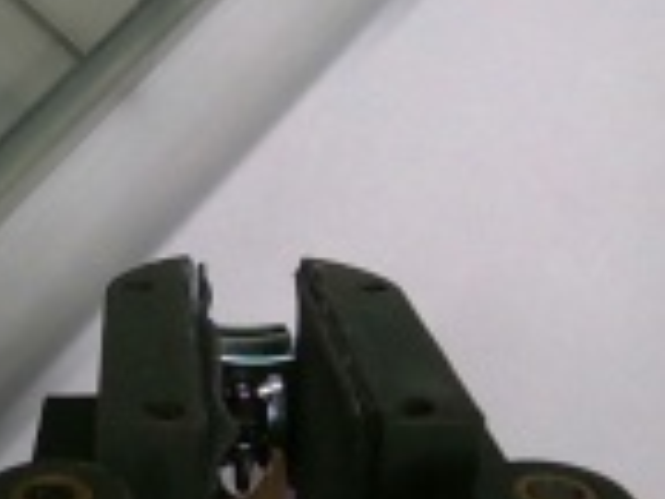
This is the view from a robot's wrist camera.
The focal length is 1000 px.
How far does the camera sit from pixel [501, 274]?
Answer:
About 17.4 centimetres
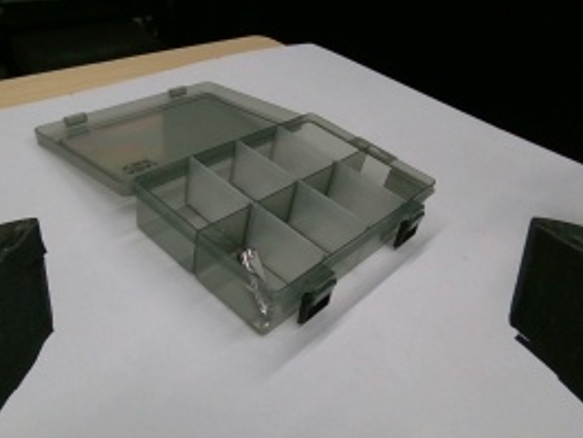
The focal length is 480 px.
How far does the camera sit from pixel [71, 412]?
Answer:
About 21.4 centimetres
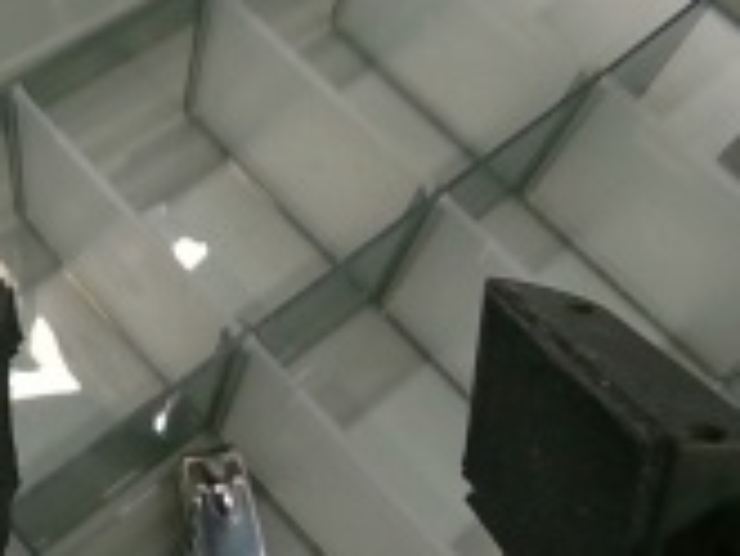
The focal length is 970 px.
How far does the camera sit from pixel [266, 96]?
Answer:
About 20.1 centimetres
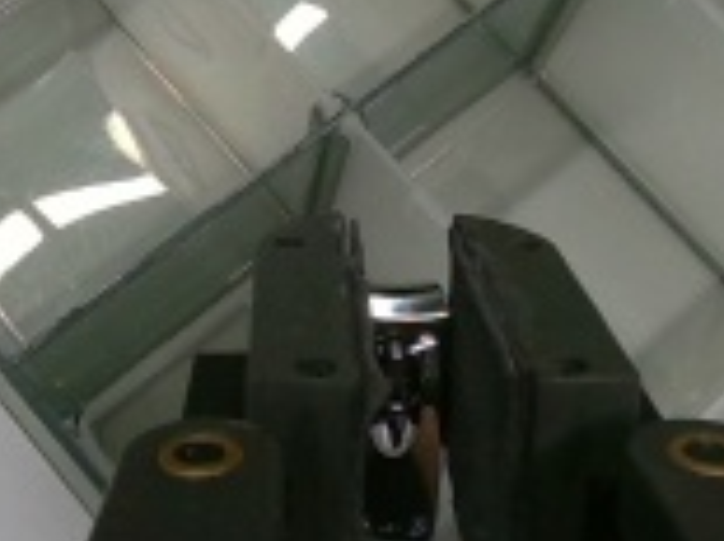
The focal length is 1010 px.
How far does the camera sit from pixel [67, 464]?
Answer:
About 10.5 centimetres
